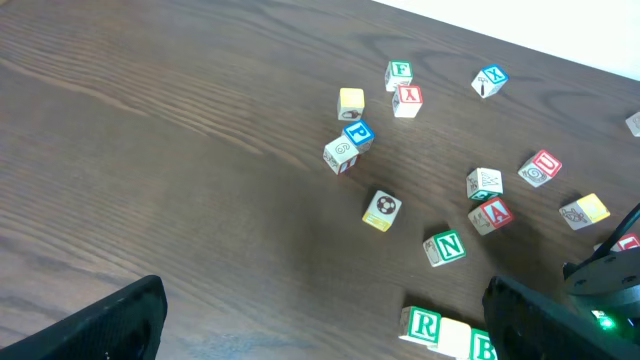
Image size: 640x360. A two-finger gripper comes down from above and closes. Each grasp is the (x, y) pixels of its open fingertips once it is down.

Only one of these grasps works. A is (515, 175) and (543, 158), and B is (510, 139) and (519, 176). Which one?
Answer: A

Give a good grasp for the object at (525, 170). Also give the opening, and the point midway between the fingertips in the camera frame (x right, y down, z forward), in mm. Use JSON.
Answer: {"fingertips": [[530, 153], [540, 192]], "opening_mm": 58, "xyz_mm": [278, -10, 420]}

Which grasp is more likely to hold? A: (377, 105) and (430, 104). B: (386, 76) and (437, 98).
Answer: A

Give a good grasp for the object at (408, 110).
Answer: [[385, 98], [423, 113]]

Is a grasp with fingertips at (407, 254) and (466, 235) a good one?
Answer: Yes

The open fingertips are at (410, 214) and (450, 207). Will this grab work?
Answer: No

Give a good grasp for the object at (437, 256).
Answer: [[411, 256], [465, 239]]

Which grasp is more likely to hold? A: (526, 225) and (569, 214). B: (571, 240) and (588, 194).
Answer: B

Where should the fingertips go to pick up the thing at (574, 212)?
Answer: [[572, 191], [581, 238]]

